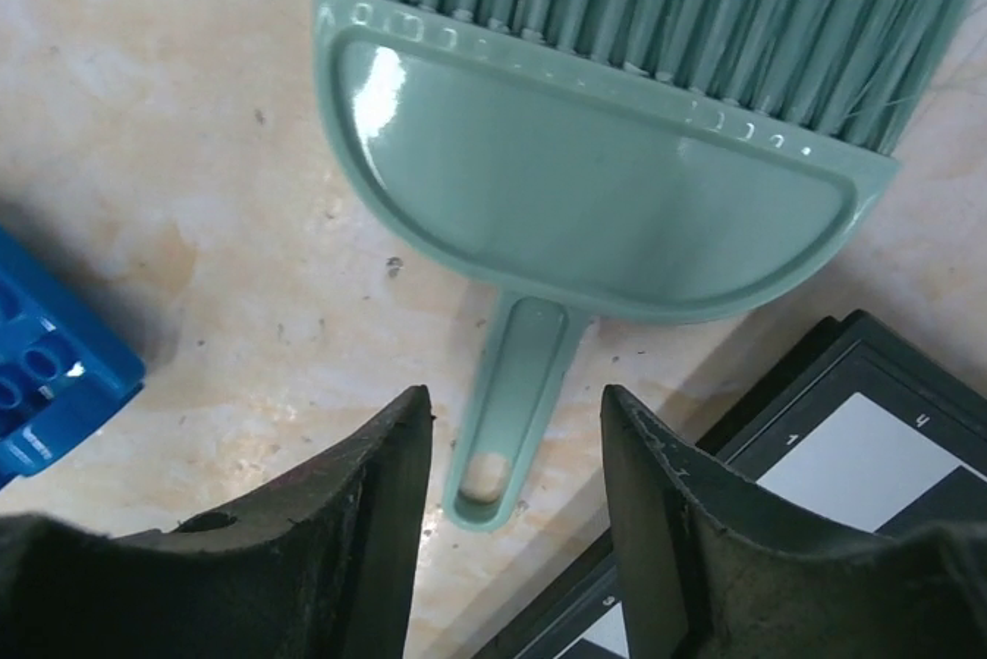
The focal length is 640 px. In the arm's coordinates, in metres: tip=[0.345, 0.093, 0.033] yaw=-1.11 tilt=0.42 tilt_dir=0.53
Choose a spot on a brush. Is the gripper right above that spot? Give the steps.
Brush: at (600, 191)
Spot straight below the gripper: (519, 360)
Error right in the image ≈ 0.018 m
Error up in the image ≈ 0.046 m
Image right, in the arm's axes = (cos(yaw), sin(yaw)) = (cos(-1.11), sin(-1.11)) = (0.445, -0.896)
Image up, in the arm's axes = (-sin(yaw), cos(yaw)) = (0.896, 0.445)
Move = error right × image right + error up × image up = 0.018 × (0.445, -0.896) + 0.046 × (0.896, 0.445) = (0.049, 0.004) m
New position = tip + move = (0.345, 0.093) + (0.049, 0.004) = (0.394, 0.097) m
Distance to move = √(0.049² + 0.004²) = 0.049 m
Lined up (within 0.02 m)? 0.049 ≥ 0.02, so no
